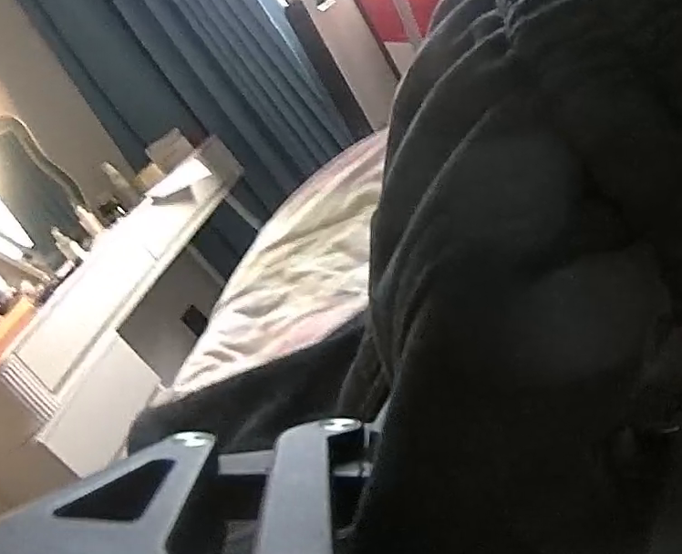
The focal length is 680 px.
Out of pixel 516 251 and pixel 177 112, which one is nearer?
pixel 516 251

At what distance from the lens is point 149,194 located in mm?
1926

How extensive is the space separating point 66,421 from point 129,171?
126.7 cm

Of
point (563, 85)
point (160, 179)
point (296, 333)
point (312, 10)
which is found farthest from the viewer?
point (160, 179)

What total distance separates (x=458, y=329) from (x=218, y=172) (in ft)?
7.189

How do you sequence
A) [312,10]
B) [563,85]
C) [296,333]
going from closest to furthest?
1. [563,85]
2. [296,333]
3. [312,10]

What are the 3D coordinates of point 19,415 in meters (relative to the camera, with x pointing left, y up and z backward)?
(0.713, -0.300, -1.353)

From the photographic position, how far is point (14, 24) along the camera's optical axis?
225.4 cm

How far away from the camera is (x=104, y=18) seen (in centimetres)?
224.2

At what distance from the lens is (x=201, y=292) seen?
2477 mm

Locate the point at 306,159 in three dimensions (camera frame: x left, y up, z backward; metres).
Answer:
(0.119, 0.387, -2.250)

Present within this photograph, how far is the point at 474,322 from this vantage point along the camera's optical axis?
0.299ft

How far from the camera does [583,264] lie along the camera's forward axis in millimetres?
88

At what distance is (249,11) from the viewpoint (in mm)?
2053

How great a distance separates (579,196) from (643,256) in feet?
0.040

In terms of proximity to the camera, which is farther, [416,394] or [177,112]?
[177,112]

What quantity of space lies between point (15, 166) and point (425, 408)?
2.283 metres

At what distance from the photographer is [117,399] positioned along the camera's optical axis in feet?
5.091

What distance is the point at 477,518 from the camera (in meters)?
0.090

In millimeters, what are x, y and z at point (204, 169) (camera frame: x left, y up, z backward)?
(438, 333, -2121)

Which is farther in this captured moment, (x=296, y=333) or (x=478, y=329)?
(x=296, y=333)

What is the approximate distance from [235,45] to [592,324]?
2211 millimetres
